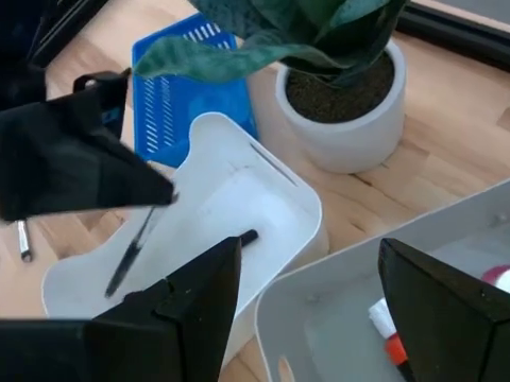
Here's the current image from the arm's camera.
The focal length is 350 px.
In standard image coordinates, where y grows downward, which of the white cap at pixel (378, 311) or the potted plant has the larger y value?
Answer: the white cap
To push the potted plant off the nearer of the photo's left and right edges, which side of it do I poke, left or right?
Answer: left
To slide the potted plant to the horizontal centre of the photo, which way should it move, left or right?
Answer: left
Would shoving the white cap at pixel (378, 311) leftward bring it closer to the middle of the picture?
Answer: yes
Which way should the white cap at pixel (378, 311) slide to get farther from the centre of the photo, left or right?
Answer: right
